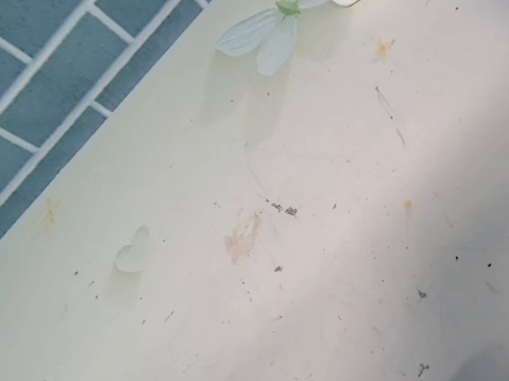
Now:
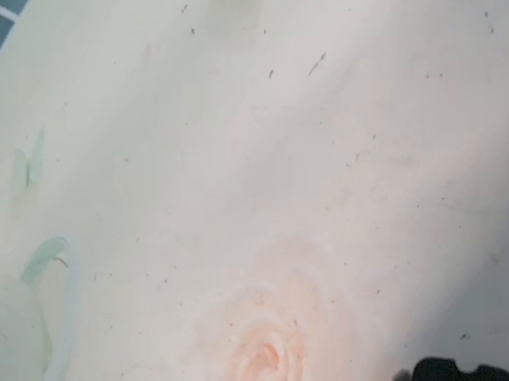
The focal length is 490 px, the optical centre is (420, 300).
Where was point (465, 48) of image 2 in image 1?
[238, 309]
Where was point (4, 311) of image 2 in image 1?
out of view
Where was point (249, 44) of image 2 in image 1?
[131, 305]
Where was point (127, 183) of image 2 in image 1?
out of view
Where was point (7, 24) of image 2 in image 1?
out of view
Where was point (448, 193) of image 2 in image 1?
out of view
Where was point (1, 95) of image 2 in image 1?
out of view
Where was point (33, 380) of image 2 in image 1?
out of view
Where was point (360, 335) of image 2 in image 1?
out of view
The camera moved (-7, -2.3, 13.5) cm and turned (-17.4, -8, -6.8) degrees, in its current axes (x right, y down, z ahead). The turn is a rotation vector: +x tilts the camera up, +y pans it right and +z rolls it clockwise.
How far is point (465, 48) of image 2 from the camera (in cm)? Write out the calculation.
Match in image 1: (238, 309)
Lens distortion: small, but non-square pixels can throw off triangulation
Depth ≈ 13.4 cm
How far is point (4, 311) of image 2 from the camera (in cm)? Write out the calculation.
Match in image 1: out of view, so can't triangulate
Depth ≈ 28.5 cm
